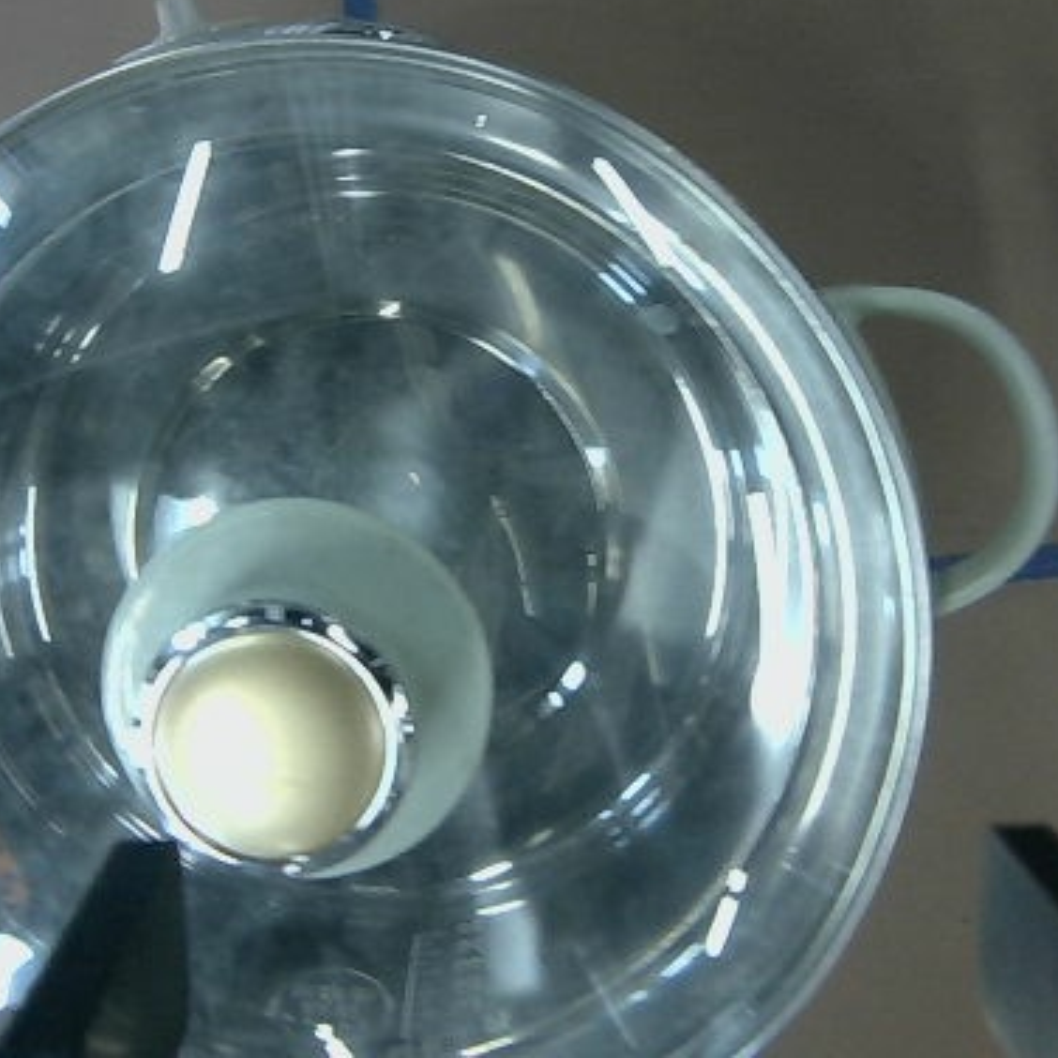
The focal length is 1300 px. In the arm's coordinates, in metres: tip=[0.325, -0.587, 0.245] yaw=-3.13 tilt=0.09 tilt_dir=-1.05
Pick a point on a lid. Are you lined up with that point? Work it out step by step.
Lid: pixel (319, 468)
Going straight down, the gripper lands at: (552, 588)
Error right in the image: about -0.063 m
Error up in the image: about 0.034 m
Image right, in the arm's axes = (cos(yaw), sin(yaw)) = (cos(-3.13), sin(-3.13)) = (-1.000, -0.012)
Image up, in the arm's axes = (-sin(yaw), cos(yaw)) = (0.012, -1.000)
Move = error right * image right + error up * image up = -0.063 * (-1.000, -0.012) + 0.034 * (0.012, -1.000) = (0.063, -0.033) m
Goal = tip + move = (0.325, -0.587) + (0.063, -0.033) = (0.388, -0.620) m
Length of the move = sqrt(0.063^2 + (-0.033)^2) = 0.071 m
Lined up (within 0.02 m)? 0.071 >= 0.02, so no
